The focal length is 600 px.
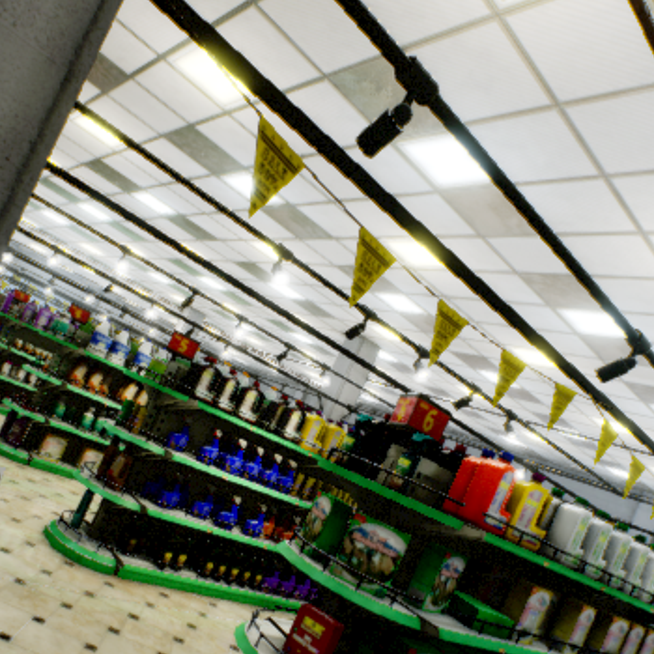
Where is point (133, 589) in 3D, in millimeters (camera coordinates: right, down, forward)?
(-1883, 2551, 5357)

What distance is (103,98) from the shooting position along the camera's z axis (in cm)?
806

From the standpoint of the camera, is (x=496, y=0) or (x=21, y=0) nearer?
(x=21, y=0)

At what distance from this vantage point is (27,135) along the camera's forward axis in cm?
138

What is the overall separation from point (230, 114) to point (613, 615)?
6218mm

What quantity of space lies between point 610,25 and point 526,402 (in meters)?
11.1

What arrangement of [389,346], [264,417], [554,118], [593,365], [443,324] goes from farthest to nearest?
[389,346]
[593,365]
[264,417]
[554,118]
[443,324]

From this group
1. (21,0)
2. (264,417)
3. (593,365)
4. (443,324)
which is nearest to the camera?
(21,0)

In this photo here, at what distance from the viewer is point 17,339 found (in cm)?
1217

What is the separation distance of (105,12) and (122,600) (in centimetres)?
488

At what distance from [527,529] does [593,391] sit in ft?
3.21

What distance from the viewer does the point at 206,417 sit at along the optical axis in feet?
21.7

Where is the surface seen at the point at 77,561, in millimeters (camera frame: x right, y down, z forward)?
(-2432, 2281, 5358)

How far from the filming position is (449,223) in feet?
24.1

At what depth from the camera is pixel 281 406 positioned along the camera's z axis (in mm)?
6824

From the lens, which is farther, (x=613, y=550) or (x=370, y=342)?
(x=370, y=342)

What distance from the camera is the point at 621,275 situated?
6.83 metres

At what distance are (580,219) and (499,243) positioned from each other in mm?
1229

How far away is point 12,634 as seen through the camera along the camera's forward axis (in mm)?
3562

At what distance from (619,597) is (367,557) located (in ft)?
7.79

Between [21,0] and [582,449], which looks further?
[582,449]

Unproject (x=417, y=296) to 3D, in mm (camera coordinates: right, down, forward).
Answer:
(1453, -435, 10263)

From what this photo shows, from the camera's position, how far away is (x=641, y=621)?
19.8 feet
